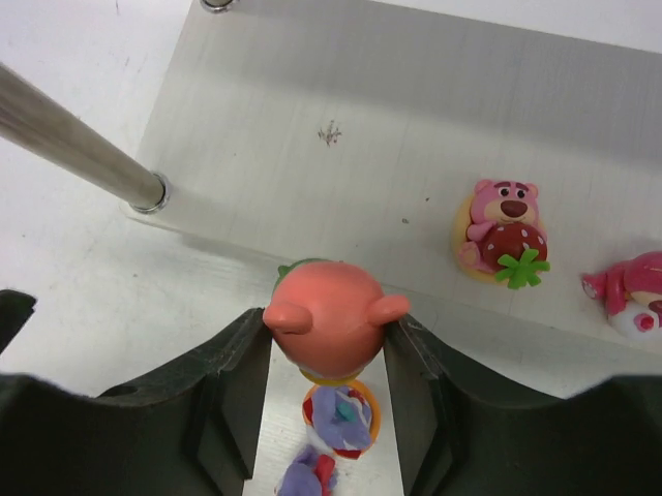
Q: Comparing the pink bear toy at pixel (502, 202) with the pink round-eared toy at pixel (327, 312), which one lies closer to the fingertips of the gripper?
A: the pink round-eared toy
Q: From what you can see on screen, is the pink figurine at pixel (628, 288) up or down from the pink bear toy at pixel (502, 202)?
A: down
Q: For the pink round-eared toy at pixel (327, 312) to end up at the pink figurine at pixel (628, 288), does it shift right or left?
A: right
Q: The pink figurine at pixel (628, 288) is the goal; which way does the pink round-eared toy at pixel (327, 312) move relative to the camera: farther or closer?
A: farther
